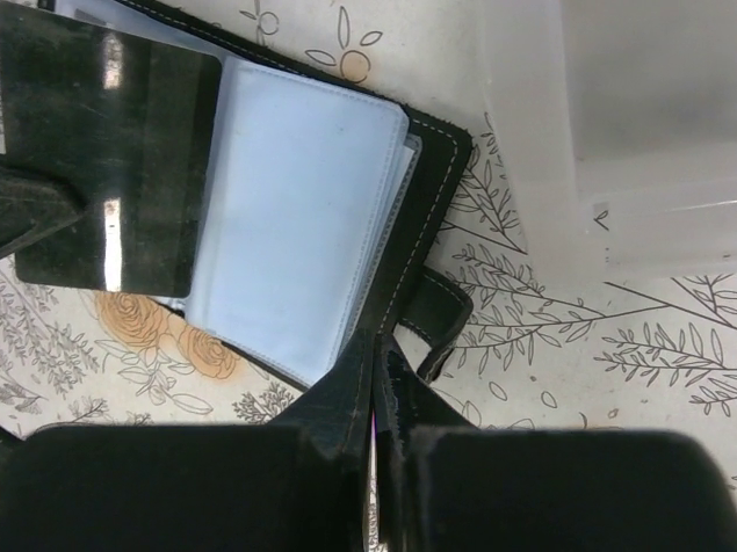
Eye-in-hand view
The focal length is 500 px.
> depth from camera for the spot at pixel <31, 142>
approximately 143 millimeters
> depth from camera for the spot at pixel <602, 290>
approximately 139 millimeters
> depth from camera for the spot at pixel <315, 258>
approximately 161 millimeters
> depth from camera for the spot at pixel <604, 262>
approximately 101 millimeters
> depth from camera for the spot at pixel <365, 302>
approximately 160 millimeters
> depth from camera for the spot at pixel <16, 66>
approximately 133 millimeters
